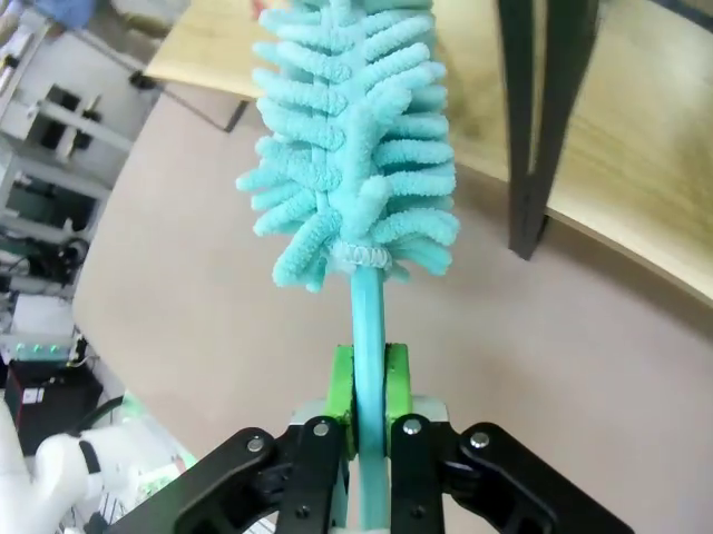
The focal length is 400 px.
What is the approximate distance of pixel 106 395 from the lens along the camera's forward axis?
1.76 m

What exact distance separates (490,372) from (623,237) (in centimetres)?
20.0

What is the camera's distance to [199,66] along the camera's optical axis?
1.053ft

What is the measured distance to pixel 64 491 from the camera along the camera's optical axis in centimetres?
41.2

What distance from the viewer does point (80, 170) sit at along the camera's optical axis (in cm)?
205.7

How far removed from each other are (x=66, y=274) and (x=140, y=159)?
1620 mm

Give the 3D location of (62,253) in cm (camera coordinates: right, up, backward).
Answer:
(-145.4, 10.4, -162.7)

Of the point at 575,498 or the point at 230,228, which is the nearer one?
the point at 575,498

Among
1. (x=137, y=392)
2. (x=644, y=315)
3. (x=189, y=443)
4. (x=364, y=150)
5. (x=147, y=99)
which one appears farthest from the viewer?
(x=147, y=99)

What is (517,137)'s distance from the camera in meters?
0.13

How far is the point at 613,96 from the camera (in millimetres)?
190

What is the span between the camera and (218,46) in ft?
1.04

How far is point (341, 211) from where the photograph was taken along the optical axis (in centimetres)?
11.3

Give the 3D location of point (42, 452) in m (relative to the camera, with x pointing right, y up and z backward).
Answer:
(-0.470, -0.268, -0.429)

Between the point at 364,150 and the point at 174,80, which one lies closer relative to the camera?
the point at 364,150

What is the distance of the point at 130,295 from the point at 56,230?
4.956 ft

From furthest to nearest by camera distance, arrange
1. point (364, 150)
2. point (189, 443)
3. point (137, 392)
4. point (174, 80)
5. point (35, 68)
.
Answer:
point (35, 68)
point (137, 392)
point (189, 443)
point (174, 80)
point (364, 150)

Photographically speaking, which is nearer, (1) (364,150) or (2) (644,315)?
(1) (364,150)

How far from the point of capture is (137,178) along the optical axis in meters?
0.57

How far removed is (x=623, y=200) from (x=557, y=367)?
0.629 feet

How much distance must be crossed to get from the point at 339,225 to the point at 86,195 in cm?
206.9

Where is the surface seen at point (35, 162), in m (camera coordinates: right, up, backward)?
(-1.413, 0.489, -1.322)

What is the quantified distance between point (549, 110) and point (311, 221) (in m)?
0.08
